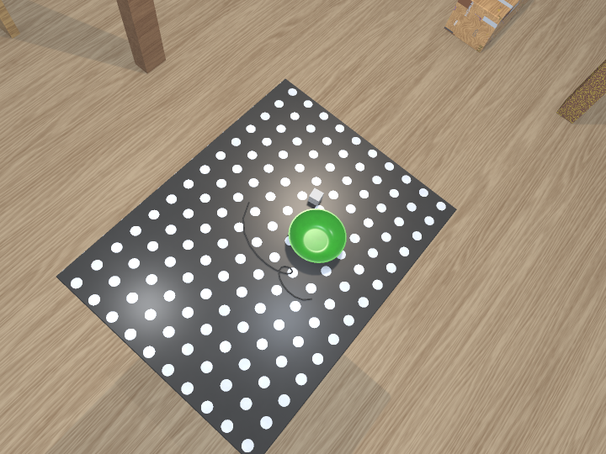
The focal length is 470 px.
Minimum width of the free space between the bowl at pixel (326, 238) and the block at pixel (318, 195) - 0.02 m
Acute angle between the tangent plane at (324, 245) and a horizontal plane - 1°
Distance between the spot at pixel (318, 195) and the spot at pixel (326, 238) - 0.10 m
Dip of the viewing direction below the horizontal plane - 66°
